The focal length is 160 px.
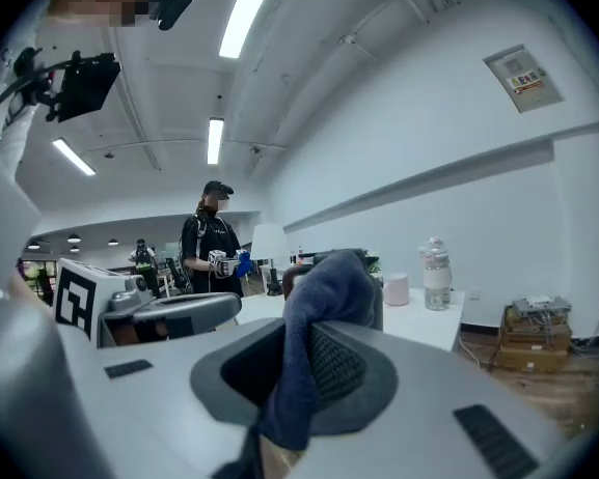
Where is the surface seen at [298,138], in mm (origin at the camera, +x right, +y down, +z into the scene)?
(-12, -1904, 2655)

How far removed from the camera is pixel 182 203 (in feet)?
10.738

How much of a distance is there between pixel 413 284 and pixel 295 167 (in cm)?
267.1

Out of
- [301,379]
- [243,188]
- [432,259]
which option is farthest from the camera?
[243,188]

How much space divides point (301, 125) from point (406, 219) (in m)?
2.381

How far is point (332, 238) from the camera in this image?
2.432 m

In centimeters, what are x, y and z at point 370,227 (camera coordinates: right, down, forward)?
(86.9, -14.7, 184.2)

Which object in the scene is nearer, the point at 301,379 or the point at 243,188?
the point at 301,379

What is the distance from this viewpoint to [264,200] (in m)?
4.284

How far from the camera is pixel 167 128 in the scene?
196.4cm

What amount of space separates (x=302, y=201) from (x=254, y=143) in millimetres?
1476

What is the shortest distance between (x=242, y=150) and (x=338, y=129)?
2252 mm

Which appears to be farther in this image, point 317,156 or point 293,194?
point 293,194

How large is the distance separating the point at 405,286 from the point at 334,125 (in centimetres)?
229.8

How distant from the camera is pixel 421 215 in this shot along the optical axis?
130.5 cm

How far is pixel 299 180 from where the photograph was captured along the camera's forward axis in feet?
9.174

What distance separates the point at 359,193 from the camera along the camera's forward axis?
5.859 ft

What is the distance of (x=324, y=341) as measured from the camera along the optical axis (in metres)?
0.080

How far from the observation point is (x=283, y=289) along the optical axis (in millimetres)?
300

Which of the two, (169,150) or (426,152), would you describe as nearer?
(426,152)

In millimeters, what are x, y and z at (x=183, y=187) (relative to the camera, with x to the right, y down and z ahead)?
(-2910, -1322, 3283)

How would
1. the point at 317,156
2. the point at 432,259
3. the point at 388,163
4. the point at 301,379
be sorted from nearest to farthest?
the point at 301,379
the point at 432,259
the point at 388,163
the point at 317,156

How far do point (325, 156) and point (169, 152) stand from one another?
3320 mm
